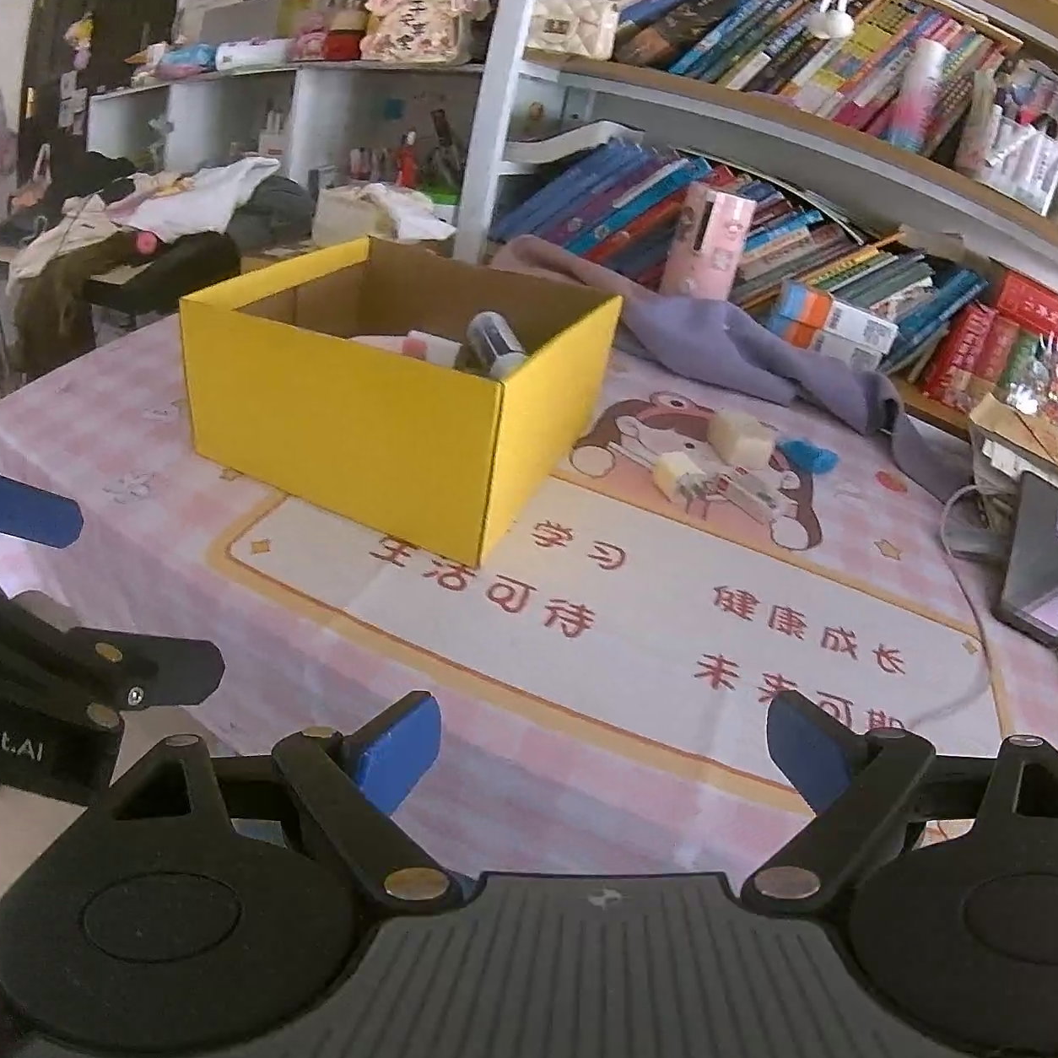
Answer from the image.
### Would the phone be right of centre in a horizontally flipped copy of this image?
No.

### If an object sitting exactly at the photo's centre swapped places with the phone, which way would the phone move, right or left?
Left.

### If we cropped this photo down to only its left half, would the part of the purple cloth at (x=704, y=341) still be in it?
No.

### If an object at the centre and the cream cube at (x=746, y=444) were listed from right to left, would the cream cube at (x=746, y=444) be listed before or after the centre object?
Before.

